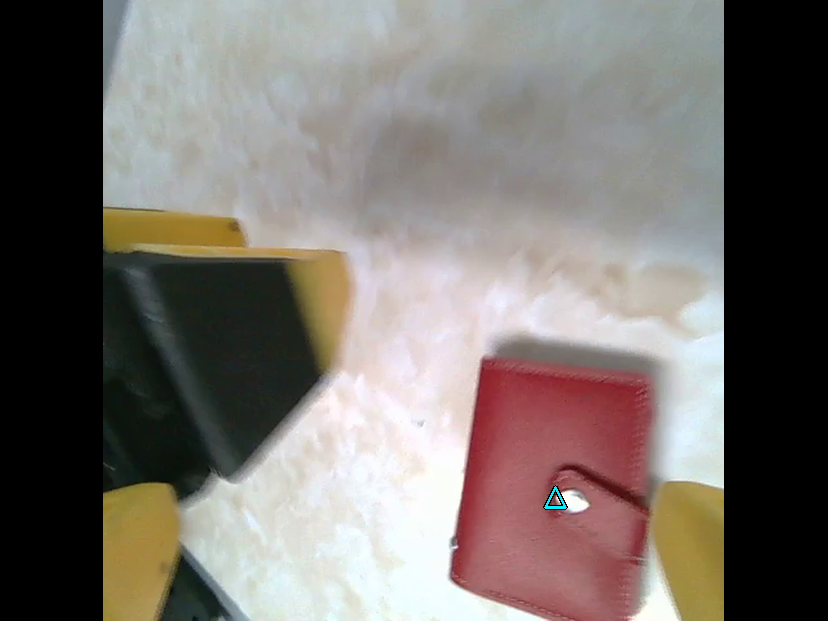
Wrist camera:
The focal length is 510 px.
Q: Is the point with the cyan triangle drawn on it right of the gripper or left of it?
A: Right
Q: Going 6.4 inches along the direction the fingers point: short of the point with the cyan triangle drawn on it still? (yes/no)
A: No
